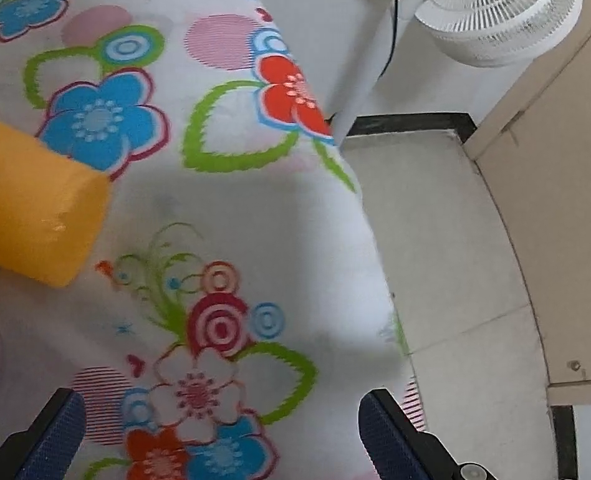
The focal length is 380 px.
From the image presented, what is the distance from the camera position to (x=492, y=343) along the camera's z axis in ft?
3.382

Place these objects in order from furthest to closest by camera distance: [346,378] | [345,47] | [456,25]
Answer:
[345,47], [456,25], [346,378]

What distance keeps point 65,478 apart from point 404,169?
1173mm

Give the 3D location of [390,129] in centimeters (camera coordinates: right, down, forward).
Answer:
(31.2, -35.3, 117.4)

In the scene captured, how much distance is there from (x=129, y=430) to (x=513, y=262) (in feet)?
4.205

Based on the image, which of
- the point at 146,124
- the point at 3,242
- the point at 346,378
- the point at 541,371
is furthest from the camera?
the point at 541,371

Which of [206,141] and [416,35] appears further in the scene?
[416,35]

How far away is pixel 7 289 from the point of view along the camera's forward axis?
5.92 inches

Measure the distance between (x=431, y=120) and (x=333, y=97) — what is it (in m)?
0.430

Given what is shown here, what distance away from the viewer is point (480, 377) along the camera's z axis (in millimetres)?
990

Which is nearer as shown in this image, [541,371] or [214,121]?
[214,121]

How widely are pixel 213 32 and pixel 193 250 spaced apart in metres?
0.162

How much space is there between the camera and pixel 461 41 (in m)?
0.441

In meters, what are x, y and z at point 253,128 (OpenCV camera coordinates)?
(-0.022, -0.063, 0.209)

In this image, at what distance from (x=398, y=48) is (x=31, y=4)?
786 millimetres

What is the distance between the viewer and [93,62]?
211mm

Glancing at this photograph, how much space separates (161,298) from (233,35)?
0.186 metres

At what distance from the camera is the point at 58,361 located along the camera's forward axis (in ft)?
0.476

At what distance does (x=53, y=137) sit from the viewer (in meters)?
0.186

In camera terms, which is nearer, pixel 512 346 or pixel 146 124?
pixel 146 124

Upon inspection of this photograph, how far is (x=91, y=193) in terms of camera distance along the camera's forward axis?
0.454 feet

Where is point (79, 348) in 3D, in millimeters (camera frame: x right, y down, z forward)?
(-98, 48, 150)

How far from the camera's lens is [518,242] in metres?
1.115
